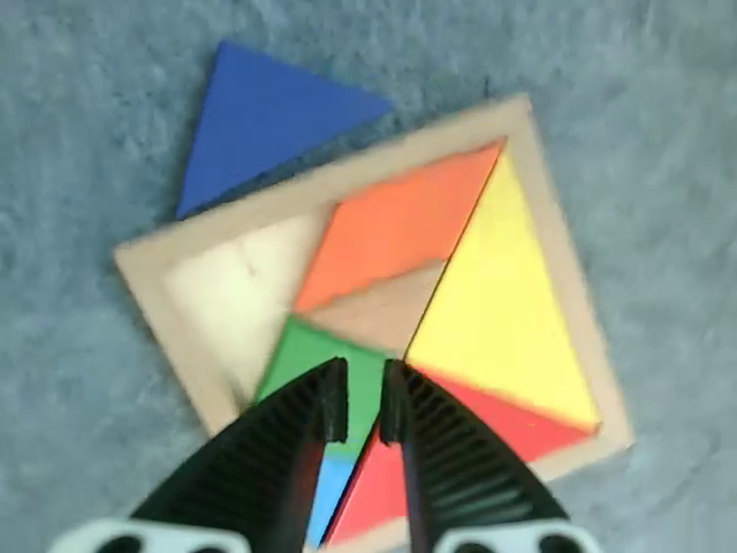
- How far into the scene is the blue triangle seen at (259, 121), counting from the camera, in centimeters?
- About 13.5cm from the camera.
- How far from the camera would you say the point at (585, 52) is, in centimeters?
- 15.1cm, roughly.
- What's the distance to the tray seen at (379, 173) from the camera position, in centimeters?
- Its depth is about 14.1cm.
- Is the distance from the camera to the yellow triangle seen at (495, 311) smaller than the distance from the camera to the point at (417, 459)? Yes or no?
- No.
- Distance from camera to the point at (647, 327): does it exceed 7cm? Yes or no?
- Yes.
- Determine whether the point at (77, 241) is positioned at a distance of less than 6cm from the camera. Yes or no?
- No.
